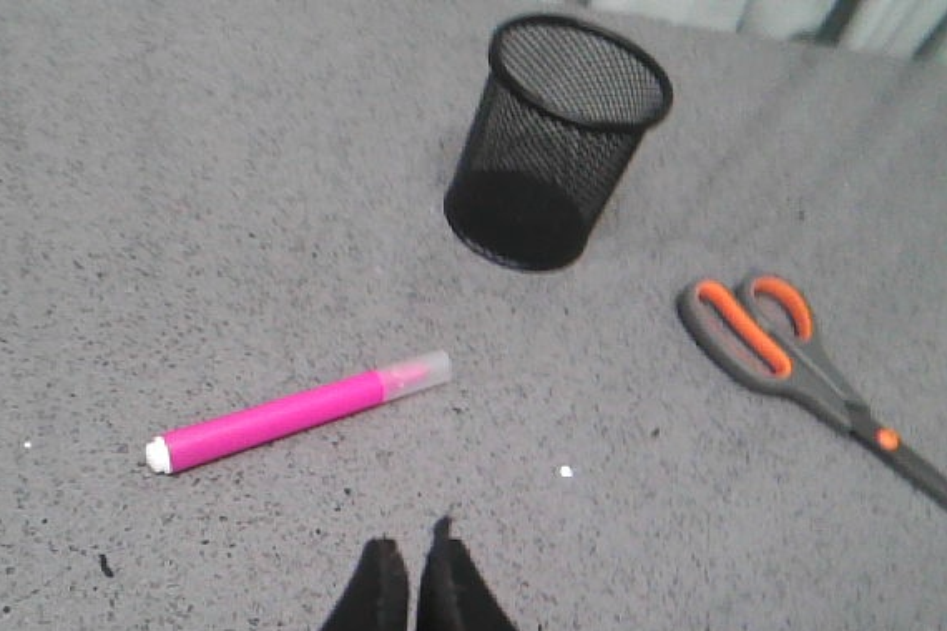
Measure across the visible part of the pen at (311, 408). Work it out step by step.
Real size ~ 13.4 cm
Edges: (147, 460), (451, 364)
Size in pixels = sqrt((451 - 147)**2 + (460 - 364)**2) = 319 px
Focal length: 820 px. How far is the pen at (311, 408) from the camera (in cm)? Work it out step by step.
Distance from the camera = focal length * real size / size in pixels = 820 * 13.4 / 319 = 34.4 cm
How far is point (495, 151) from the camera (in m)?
0.382
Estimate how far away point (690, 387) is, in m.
0.402
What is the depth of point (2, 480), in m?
0.293
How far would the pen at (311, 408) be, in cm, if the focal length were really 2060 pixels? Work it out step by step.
Distance from the camera = focal length * real size / size in pixels = 2060 * 13.4 / 319 = 86.5 cm
